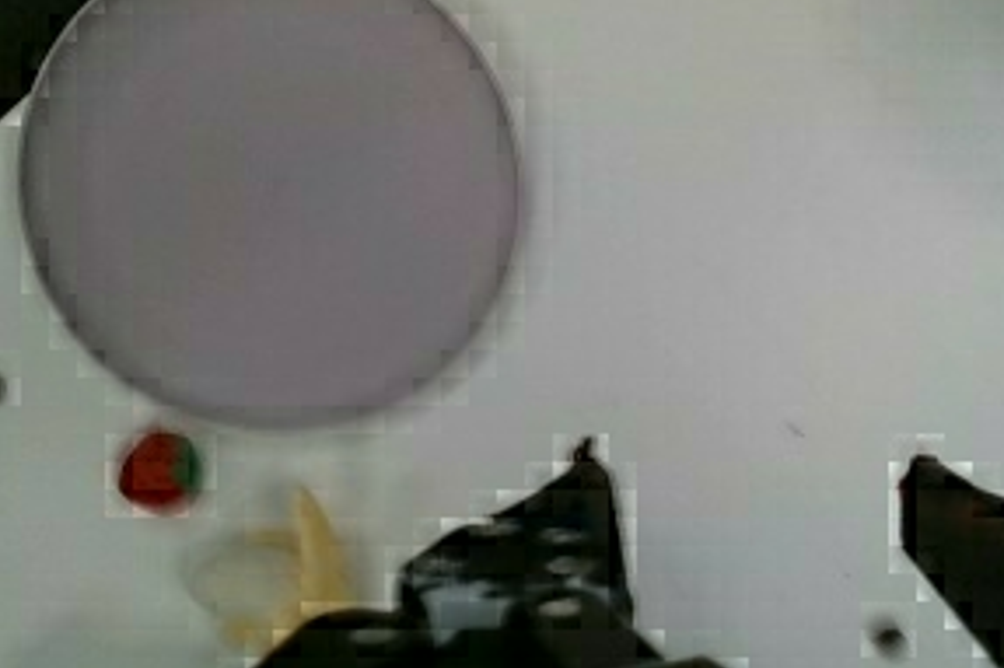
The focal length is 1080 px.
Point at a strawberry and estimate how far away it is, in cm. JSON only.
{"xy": [162, 473], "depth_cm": 52.3}
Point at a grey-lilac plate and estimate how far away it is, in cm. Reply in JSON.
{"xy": [271, 183], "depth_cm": 51.0}
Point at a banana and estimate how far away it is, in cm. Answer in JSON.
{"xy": [323, 564], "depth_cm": 51.1}
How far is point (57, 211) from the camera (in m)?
0.512
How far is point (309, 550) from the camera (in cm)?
51.0
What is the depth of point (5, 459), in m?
0.525
